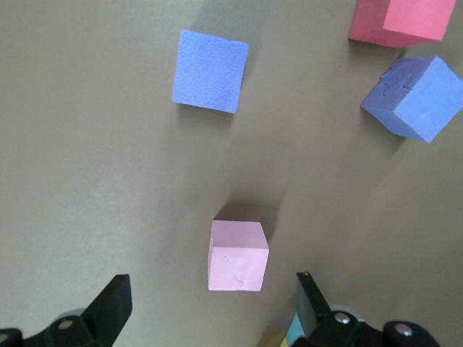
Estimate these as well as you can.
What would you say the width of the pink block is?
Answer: 6.6 centimeters
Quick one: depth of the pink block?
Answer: 30.9 centimeters
